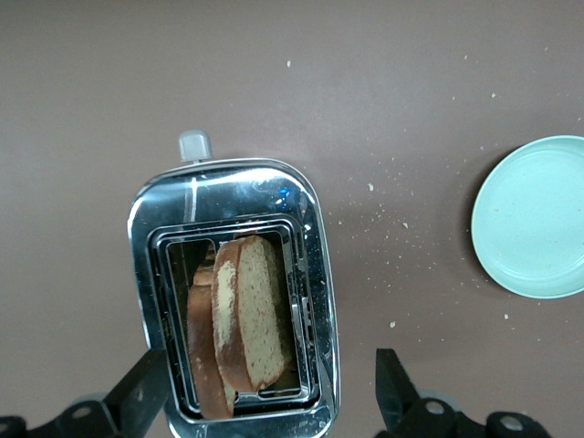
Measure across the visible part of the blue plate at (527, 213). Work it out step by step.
Physical span ≈ 18.8 cm
Opposite edges: (527, 144), (527, 296)
Apparent span = 296 - 144 = 152 px
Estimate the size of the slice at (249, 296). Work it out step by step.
Physical span ≈ 10.3 cm
Opposite edges: (245, 237), (257, 390)
Apparent span = √((257 - 245)² + (390 - 237)²) = 153 px
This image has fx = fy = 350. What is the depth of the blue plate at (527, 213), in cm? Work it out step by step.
Distance from the camera = focal length · physical span / apparent span = 350 · 18.8 / 152 = 43.3 cm
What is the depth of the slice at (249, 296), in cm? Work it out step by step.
Distance from the camera = focal length · physical span / apparent span = 350 · 10.3 / 153 = 23.6 cm
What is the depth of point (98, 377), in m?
0.484
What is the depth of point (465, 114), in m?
0.424
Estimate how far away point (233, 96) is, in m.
0.423
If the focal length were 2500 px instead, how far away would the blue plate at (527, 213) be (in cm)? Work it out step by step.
Distance from the camera = focal length · physical span / apparent span = 2500 · 18.8 / 152 = 309.2 cm
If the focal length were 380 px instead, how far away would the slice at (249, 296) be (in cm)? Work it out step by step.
Distance from the camera = focal length · physical span / apparent span = 380 · 10.3 / 153 = 25.6 cm
